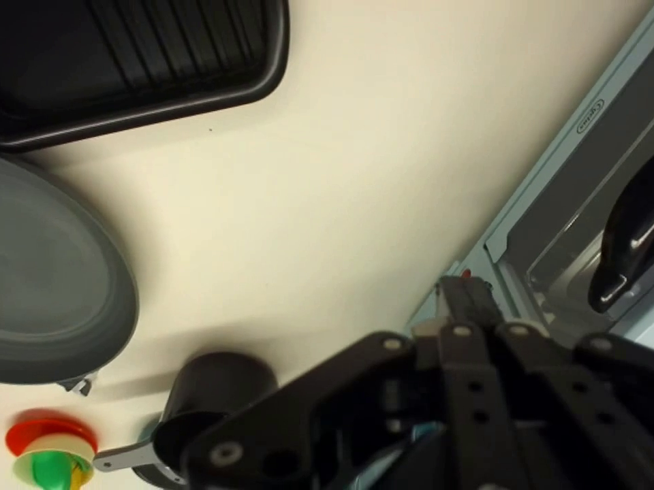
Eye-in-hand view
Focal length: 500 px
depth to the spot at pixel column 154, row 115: 14.3 in
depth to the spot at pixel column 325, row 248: 18.0 in
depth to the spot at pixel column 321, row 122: 15.4 in
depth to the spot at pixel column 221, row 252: 18.2 in
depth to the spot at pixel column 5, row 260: 18.3 in
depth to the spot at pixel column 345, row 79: 14.6 in
